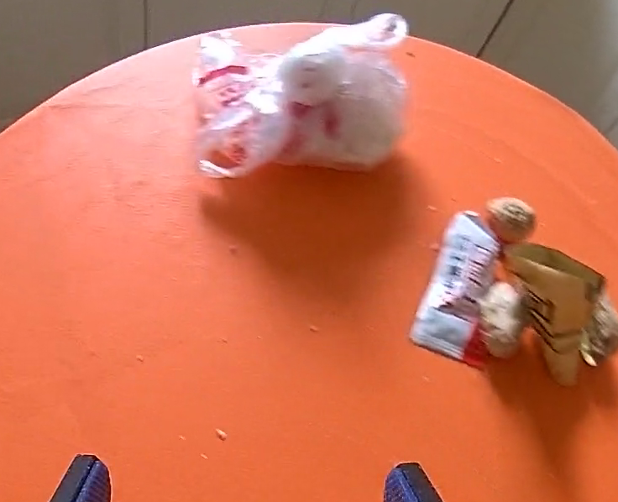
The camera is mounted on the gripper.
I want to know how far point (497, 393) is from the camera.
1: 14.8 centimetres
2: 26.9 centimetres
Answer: 2: 26.9 centimetres
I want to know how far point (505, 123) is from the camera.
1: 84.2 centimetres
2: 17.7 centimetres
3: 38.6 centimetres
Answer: 3: 38.6 centimetres
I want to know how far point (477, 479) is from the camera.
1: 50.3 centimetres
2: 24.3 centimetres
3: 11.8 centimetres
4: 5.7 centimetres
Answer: 2: 24.3 centimetres
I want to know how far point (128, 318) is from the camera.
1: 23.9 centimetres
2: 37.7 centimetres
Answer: 1: 23.9 centimetres
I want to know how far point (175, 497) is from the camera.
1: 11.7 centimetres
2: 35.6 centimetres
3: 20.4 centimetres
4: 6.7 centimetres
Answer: 3: 20.4 centimetres
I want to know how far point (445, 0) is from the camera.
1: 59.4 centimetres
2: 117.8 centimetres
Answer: 2: 117.8 centimetres
